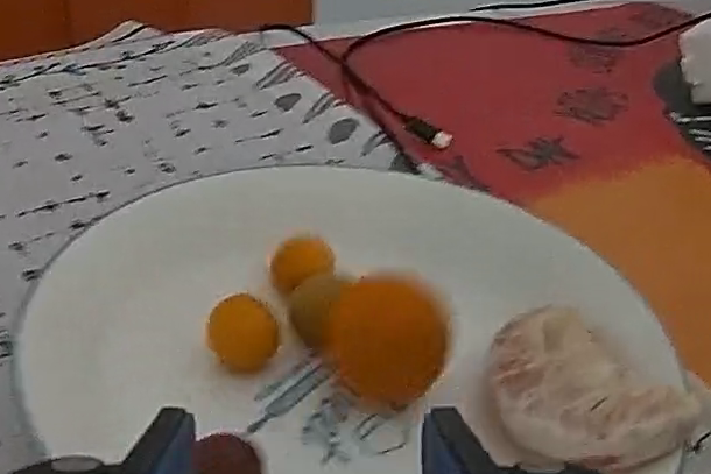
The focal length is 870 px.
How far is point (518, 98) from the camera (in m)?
0.55
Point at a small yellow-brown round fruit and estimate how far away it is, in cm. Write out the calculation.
Pixel: (240, 330)
Edge pixels: (219, 303), (267, 363)
Span in pixels = sqrt((267 - 219)**2 + (363 - 303)**2) = 77 px
True span ~ 2.5 cm
Distance from the camera = focal length * true span / span in pixels = 870 * 2.5 / 77 = 28.2 cm
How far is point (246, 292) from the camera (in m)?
0.29
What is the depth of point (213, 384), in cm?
28.3
